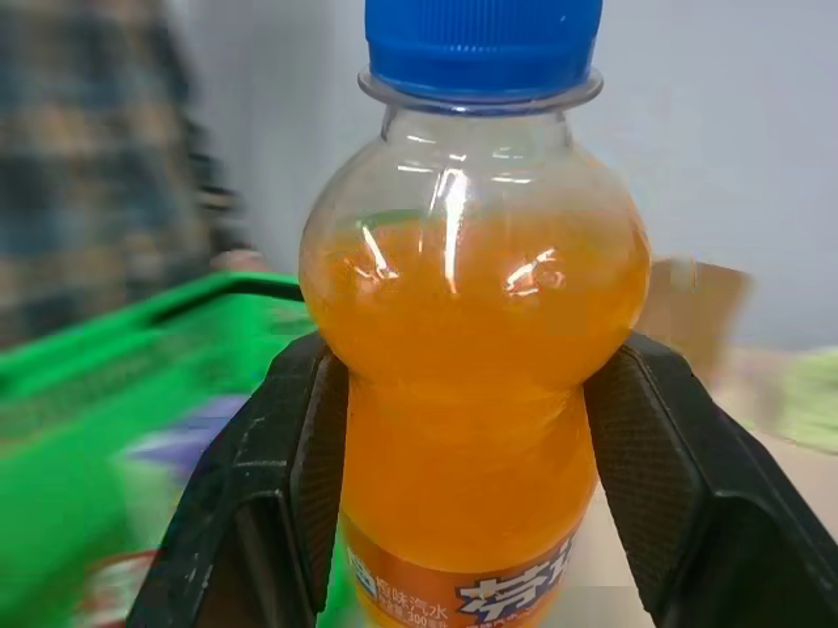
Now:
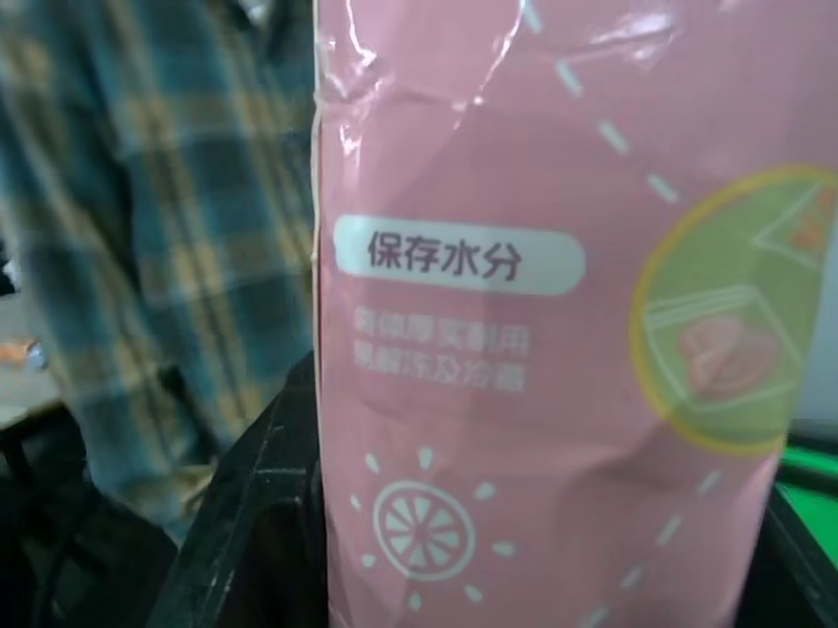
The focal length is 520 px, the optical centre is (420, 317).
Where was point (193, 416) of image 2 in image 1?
out of view
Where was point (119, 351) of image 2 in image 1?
out of view
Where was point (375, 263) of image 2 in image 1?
out of view
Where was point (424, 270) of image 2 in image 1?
out of view
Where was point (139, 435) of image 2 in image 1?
out of view
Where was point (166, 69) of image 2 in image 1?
out of view
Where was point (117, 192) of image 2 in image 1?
out of view
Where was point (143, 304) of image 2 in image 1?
out of view
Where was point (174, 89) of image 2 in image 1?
out of view
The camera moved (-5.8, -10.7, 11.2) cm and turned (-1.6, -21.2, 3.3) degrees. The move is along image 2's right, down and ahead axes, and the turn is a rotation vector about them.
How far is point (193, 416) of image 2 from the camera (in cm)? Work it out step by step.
Match in image 1: out of view, so can't triangulate
Depth ≈ 50.4 cm
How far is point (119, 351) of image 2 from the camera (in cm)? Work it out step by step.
Match in image 1: out of view, so can't triangulate
Depth ≈ 46.0 cm
